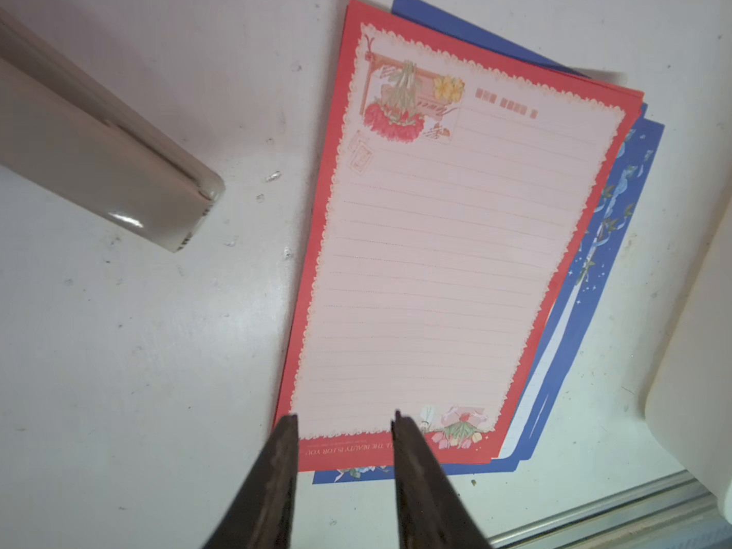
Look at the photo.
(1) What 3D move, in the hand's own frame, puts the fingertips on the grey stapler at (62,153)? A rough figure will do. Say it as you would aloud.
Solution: four inches to the left; two inches up; two inches forward
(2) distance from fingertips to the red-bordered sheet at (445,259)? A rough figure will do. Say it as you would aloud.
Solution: five inches
